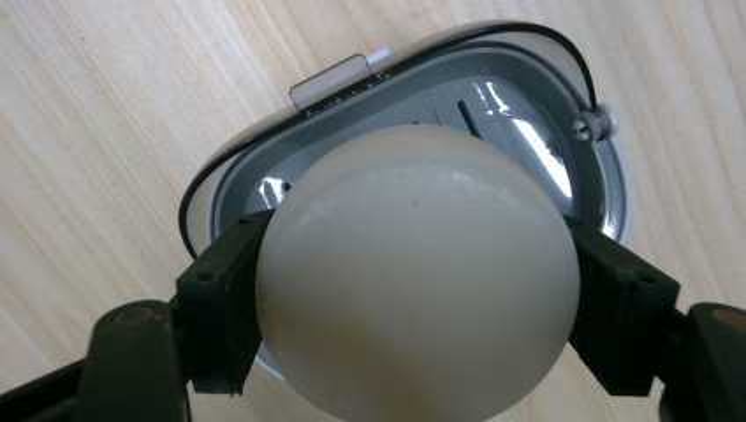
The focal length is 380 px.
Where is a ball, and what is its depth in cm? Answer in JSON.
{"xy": [414, 271], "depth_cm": 7.0}
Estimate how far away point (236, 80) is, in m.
0.150
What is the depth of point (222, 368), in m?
0.070
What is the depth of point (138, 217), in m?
0.166
